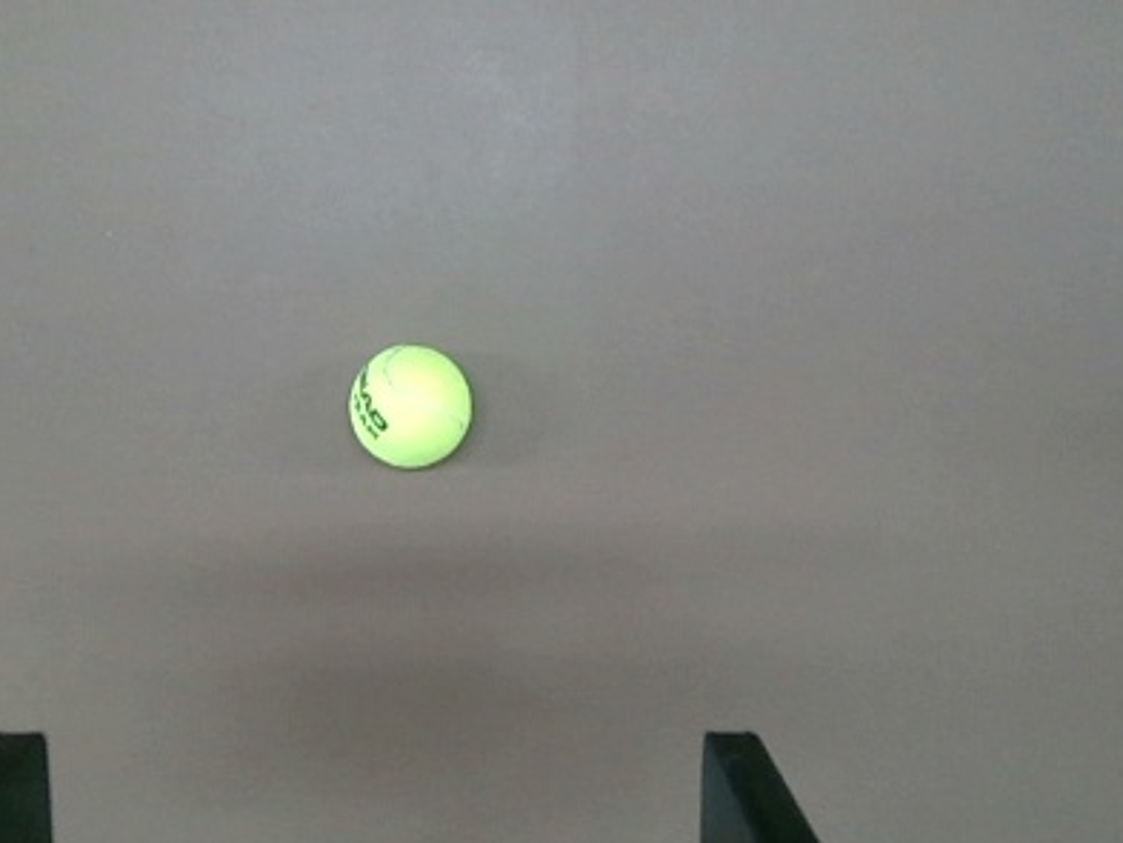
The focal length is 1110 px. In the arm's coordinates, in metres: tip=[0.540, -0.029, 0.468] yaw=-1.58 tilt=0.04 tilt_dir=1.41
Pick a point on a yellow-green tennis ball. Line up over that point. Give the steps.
Yellow-green tennis ball: at (412, 398)
Going straight down, the gripper lands at: (465, 379)
Error right in the picture ~ -0.028 m
Error up in the picture ~ -0.006 m
Picture right, in the arm's axes = (cos(yaw), sin(yaw)) = (cos(-1.58), sin(-1.58)) = (-0.009, -1.000)
Picture up, in the arm's axes = (-sin(yaw), cos(yaw)) = (1.000, -0.009)
Move = error right * picture right + error up * picture up = -0.028 * (-0.009, -1.000) + (-0.006) * (1.000, -0.009) = (-0.006, 0.028) m
New position = tip + move = (0.540, -0.029) + (-0.006, 0.028) = (0.534, -0.001) m
Distance to move = sqrt((-0.006)**2 + 0.028**2) = 0.029 m
Lined up before the move (within 0.02 m)? 0.029 >= 0.02, so no
